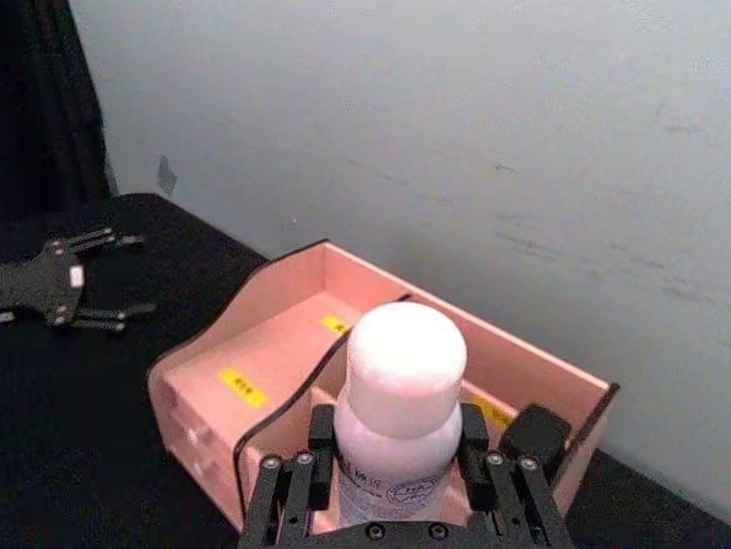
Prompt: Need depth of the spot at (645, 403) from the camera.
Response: about 39.8 centimetres

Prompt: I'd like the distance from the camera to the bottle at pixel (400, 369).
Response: about 12.3 centimetres

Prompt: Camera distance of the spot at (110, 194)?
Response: about 104.8 centimetres

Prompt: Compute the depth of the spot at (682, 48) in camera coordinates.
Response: about 29.2 centimetres

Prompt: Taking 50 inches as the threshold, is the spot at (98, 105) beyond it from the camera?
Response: no

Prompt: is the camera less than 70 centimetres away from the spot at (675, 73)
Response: yes

